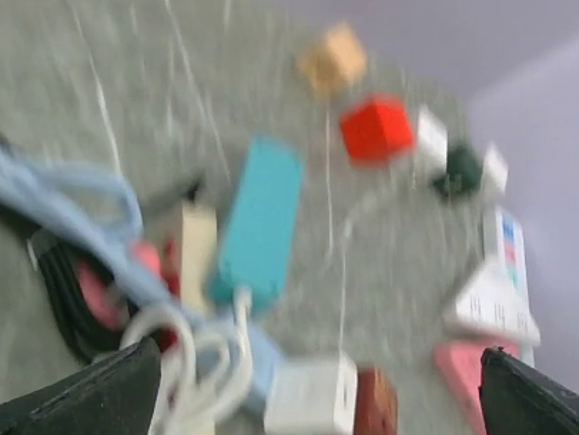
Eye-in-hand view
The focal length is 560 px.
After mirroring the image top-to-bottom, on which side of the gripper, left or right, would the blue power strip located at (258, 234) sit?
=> left
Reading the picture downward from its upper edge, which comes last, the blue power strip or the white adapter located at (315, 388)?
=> the white adapter
